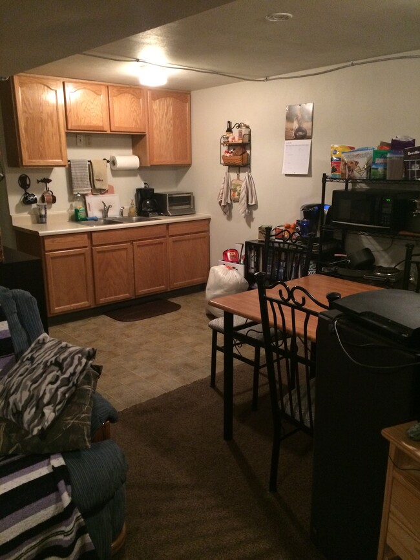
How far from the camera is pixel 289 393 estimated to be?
2070 millimetres

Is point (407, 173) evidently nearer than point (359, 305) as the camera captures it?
No

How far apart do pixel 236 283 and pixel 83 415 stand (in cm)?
274

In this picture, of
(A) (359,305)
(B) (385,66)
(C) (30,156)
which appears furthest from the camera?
(C) (30,156)

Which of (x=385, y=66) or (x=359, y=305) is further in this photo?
(x=385, y=66)

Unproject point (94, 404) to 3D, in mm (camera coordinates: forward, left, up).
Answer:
(1852, 472, -510)

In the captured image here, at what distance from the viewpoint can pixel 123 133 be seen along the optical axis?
4688mm

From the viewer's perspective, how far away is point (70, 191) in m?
4.67

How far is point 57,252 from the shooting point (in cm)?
406

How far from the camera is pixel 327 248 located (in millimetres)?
3729

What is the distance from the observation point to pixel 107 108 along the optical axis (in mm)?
4492

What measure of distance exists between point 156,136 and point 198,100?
0.64 meters

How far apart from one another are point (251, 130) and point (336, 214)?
1.53 meters

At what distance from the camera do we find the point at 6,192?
14.1 ft

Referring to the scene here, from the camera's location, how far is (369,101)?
3.53 meters

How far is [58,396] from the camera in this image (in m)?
1.67

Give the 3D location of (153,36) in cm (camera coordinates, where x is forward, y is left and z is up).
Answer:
(285, 36, 153)

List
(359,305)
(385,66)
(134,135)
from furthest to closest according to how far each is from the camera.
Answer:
(134,135) > (385,66) > (359,305)

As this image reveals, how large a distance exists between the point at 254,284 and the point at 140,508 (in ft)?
9.26

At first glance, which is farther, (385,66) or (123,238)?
(123,238)

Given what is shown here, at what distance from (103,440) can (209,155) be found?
3.84 m

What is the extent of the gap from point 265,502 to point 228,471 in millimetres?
270

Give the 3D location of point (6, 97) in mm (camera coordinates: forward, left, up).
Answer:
(4008, 1806, 1615)
